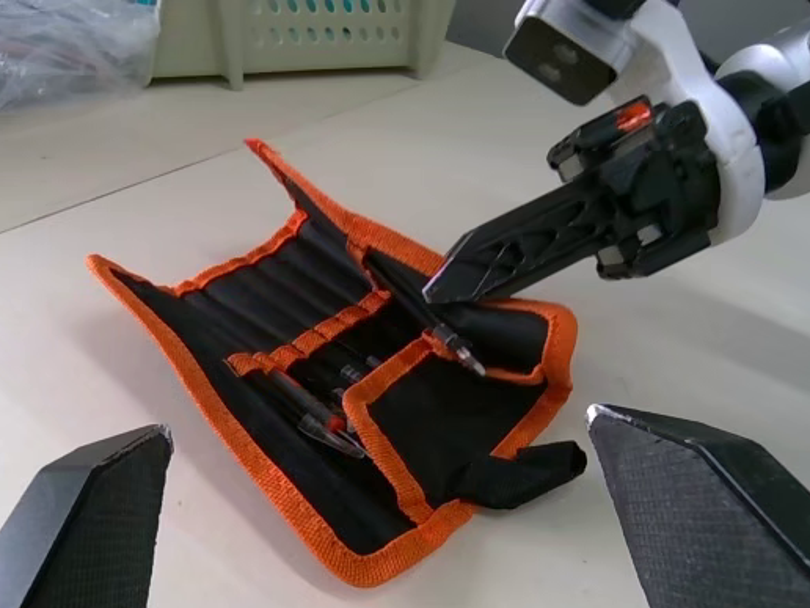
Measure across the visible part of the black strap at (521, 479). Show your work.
Real size ~ 1.7 cm
Edge pixels: (516, 457), (526, 501)
Size in pixels = sqrt((526 - 516)**2 + (501 - 457)**2) = 45 px
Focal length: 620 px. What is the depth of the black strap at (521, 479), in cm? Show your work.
Distance = focal length * real size / size in pixels = 620 * 1.7 / 45 = 23.4 cm
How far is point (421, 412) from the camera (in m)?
0.245
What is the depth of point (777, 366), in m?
0.298
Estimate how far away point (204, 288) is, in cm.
29.3
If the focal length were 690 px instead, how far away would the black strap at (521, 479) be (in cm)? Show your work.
Distance = focal length * real size / size in pixels = 690 * 1.7 / 45 = 26.1 cm
